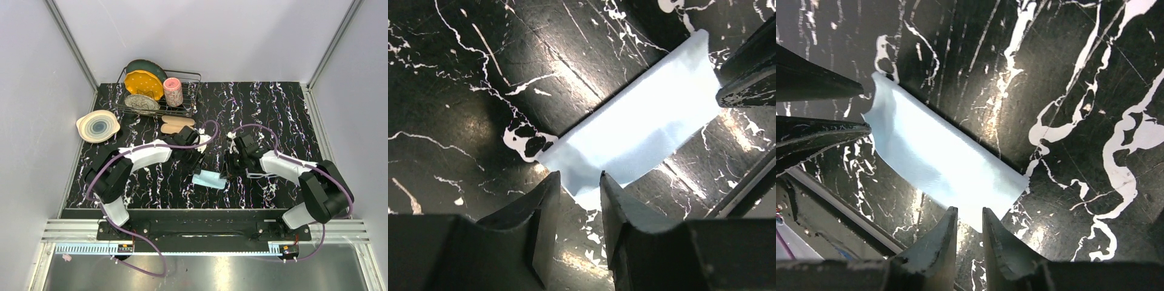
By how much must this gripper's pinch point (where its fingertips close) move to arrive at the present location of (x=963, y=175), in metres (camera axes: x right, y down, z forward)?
(-0.005, 0.002, 0.038)

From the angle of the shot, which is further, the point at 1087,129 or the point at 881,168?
the point at 881,168

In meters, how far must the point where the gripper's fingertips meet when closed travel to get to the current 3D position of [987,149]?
0.03

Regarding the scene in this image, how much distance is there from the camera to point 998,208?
9.1 centimetres

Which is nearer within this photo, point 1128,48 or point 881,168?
point 1128,48

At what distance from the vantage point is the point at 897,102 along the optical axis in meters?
0.19

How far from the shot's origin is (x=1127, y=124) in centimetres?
11.8

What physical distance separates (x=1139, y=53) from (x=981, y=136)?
9.8cm

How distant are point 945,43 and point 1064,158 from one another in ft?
0.33

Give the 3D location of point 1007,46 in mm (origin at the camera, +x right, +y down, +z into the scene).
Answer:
(20, -56, 130)

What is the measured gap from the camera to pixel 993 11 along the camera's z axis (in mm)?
126

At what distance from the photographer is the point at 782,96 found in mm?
118

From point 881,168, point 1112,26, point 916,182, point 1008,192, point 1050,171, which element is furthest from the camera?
point 881,168

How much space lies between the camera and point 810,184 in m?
0.34

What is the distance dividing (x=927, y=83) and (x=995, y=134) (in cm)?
6.1

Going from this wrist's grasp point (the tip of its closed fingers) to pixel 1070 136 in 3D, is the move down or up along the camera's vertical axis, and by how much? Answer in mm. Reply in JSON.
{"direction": "up", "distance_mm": 26}

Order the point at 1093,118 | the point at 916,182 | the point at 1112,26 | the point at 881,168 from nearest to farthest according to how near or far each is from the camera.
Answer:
the point at 1112,26
the point at 1093,118
the point at 916,182
the point at 881,168

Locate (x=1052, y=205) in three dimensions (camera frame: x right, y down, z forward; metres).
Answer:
(0.054, 0.039, 0.162)

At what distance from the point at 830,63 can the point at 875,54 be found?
2.55 inches

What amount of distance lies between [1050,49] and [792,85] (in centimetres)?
13.3

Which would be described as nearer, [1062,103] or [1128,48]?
[1128,48]

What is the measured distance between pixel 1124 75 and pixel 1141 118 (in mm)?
22

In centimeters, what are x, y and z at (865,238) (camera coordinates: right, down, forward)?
(-1.5, 1.3, 3.3)

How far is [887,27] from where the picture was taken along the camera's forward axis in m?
0.17

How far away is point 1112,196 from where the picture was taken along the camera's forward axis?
0.14 m

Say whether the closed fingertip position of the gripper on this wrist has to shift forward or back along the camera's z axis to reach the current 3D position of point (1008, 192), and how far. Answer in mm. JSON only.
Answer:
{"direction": "forward", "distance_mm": 22}

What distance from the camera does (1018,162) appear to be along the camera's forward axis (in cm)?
16.0
